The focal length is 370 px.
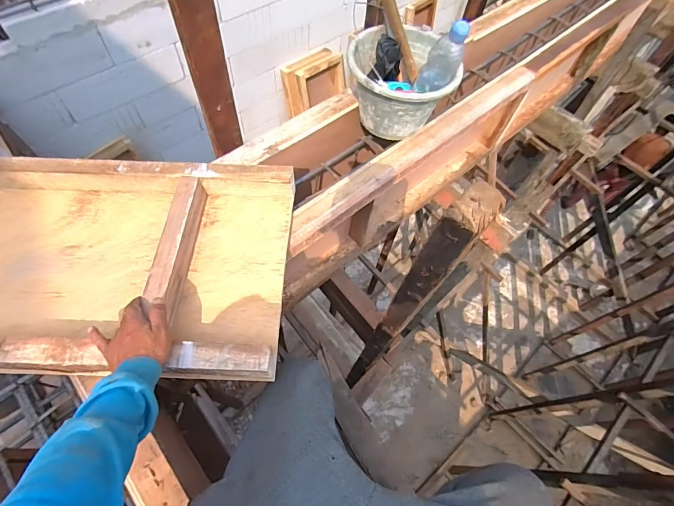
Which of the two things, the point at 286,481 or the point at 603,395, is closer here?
the point at 286,481

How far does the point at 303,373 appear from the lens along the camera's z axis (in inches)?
25.05

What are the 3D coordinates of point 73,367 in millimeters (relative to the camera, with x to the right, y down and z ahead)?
(-384, 167, 545)

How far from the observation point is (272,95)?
249.6 centimetres

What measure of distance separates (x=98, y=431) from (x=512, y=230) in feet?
3.779

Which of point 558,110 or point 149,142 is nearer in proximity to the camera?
point 558,110

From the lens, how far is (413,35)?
2.897 ft

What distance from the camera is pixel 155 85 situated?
1.928 meters

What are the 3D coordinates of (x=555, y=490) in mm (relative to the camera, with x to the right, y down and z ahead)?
(1065, 1155, 1817)

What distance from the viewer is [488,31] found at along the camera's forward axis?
3.861 feet

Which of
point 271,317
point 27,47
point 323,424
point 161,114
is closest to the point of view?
point 323,424

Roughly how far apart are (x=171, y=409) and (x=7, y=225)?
20.61 inches

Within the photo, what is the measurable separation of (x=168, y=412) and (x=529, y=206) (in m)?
1.129

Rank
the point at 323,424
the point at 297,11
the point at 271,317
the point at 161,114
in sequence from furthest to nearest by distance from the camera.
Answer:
1. the point at 297,11
2. the point at 161,114
3. the point at 271,317
4. the point at 323,424

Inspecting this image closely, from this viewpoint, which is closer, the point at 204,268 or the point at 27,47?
the point at 204,268

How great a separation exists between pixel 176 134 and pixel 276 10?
0.918 metres

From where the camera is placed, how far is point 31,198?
75.0cm

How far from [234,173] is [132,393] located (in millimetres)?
433

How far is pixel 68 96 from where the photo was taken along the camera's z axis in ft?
5.555

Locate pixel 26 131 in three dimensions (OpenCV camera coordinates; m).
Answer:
(-1.372, -0.536, 1.648)

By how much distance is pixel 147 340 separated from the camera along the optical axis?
51.3cm

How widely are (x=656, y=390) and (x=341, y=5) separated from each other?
9.470ft

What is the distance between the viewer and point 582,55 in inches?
57.15
